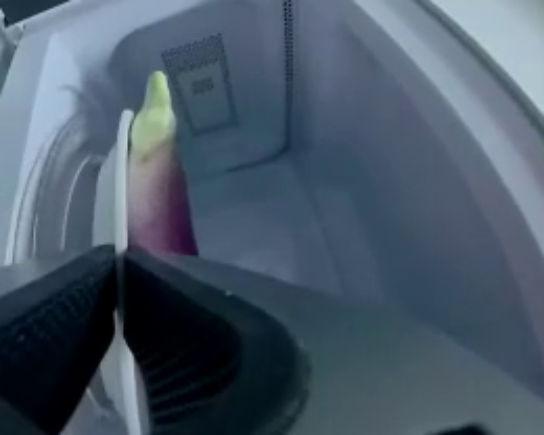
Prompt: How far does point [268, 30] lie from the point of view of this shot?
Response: 0.224 m

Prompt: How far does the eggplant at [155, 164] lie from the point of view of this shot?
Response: 0.148 m

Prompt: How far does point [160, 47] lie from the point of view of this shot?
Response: 0.213 m

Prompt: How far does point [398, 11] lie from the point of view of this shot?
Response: 0.139 m

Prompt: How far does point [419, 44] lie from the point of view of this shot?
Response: 0.130 m

